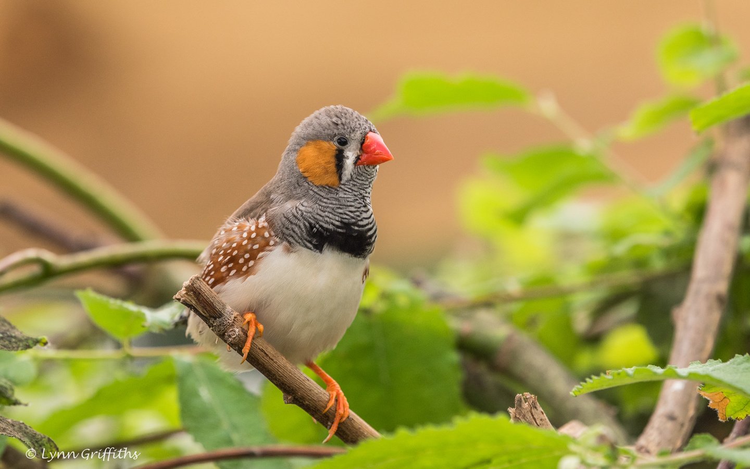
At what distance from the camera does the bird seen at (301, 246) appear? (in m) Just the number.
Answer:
0.360
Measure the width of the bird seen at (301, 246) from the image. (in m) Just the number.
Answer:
0.047
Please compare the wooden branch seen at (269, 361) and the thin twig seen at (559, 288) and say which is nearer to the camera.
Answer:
wooden branch
